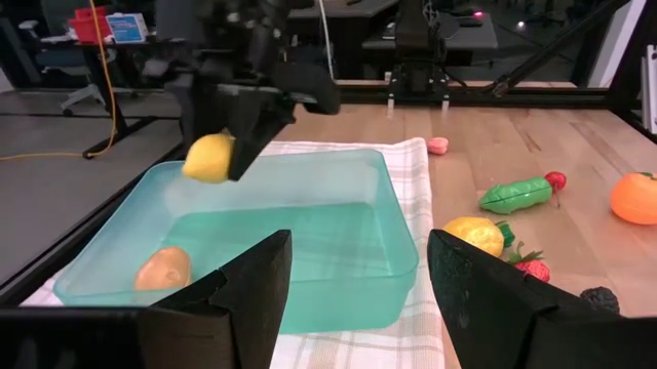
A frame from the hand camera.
Operator: From the wrist camera, does the potato show up left or right of the gripper? Format: JSON
Robot: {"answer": "left"}
Operator: State the up/down offset of the potato from the gripper's pointing line in the tool frame. Use meters. Format: JSON Count down as positive.
Robot: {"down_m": 0.098}
Operator: Range to the tupperware? Use meters. Format: JSON
Robot: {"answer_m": 0.375}
Operator: Estimate depth: the potato. Use meters. Format: JSON
Robot: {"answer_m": 0.269}
